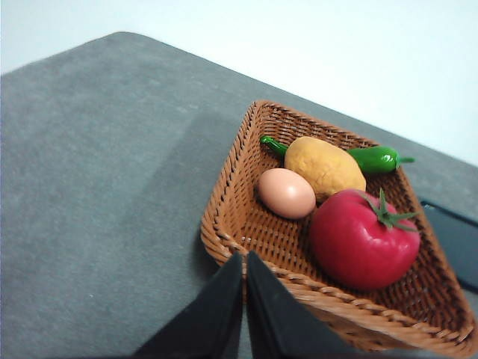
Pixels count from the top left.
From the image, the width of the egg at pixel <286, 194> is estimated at 6 centimeters.
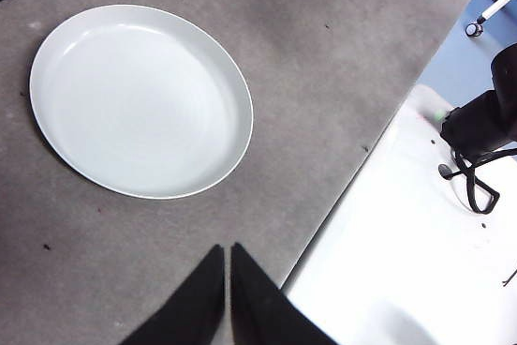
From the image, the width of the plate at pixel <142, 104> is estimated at 19 centimeters.
